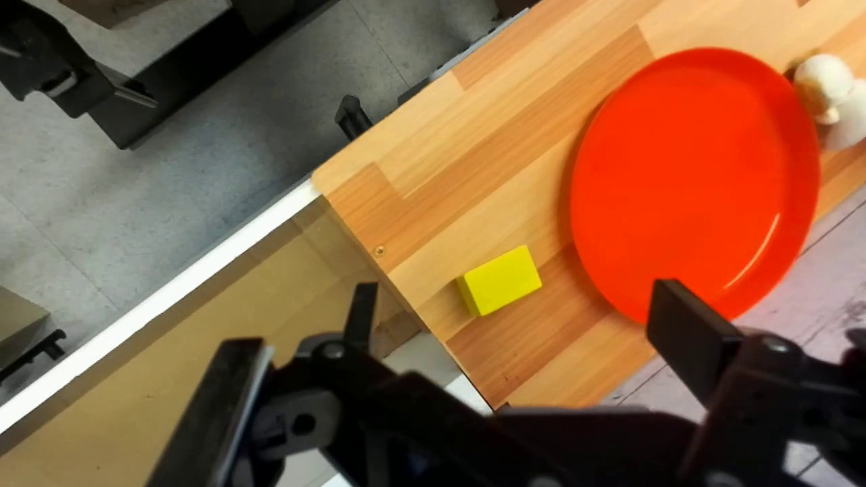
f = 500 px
How wide is the yellow block @ 503,279, so I know how far to open the claw? Tell me briefly.
28 mm wide.

Does the yellow block @ 503,279 or the plate @ 695,183 sit farther from the camera? Tell me briefly.
The plate is deeper.

Q: distance between the yellow block @ 503,279 and the plate @ 695,183? Tell me briefly.
About 155 mm apart.

